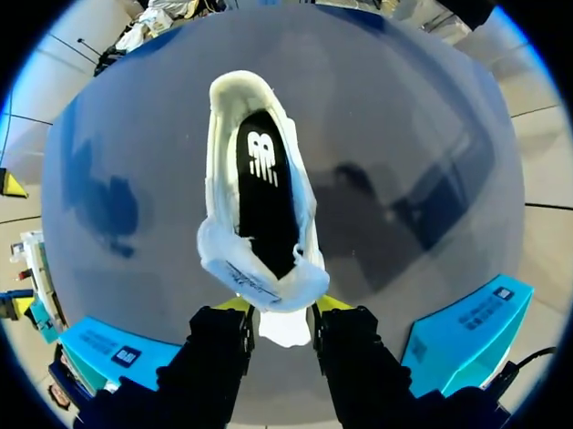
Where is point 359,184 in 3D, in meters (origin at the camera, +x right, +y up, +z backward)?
(0.093, 0.039, -0.233)

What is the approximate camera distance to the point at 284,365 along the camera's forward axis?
0.249 meters

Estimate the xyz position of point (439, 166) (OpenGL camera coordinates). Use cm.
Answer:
(24.7, 7.9, -23.1)

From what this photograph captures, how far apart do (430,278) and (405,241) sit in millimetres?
95

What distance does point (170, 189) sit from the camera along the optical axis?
0.758 ft

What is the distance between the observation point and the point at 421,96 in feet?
0.734

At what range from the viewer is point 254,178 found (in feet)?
0.603

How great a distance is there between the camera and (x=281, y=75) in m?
0.222

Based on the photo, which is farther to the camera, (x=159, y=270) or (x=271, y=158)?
(x=159, y=270)

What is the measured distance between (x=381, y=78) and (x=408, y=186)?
0.177 meters

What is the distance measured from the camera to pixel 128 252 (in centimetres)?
23.6

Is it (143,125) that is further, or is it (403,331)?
(403,331)

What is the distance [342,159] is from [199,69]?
265mm

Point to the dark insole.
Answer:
(263,190)

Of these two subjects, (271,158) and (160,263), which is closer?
(271,158)

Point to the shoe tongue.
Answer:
(285, 325)

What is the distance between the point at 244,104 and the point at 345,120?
146mm

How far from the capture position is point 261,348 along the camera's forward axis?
246mm

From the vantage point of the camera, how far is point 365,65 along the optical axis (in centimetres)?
22.1
